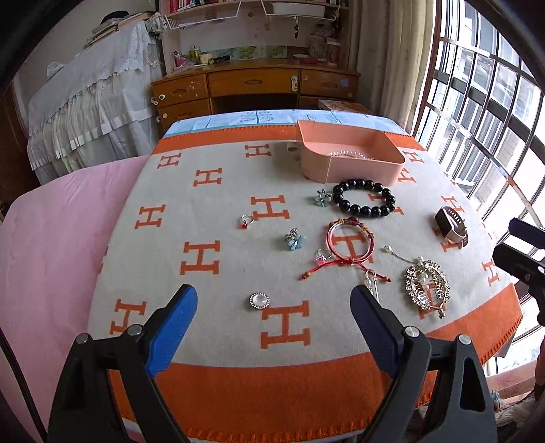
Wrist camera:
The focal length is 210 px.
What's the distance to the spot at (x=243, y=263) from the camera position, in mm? 222
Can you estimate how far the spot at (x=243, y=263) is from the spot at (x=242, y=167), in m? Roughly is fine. 0.18
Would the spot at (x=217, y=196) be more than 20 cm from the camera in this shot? yes
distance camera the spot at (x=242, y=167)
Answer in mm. 330
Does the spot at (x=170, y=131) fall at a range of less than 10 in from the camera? no
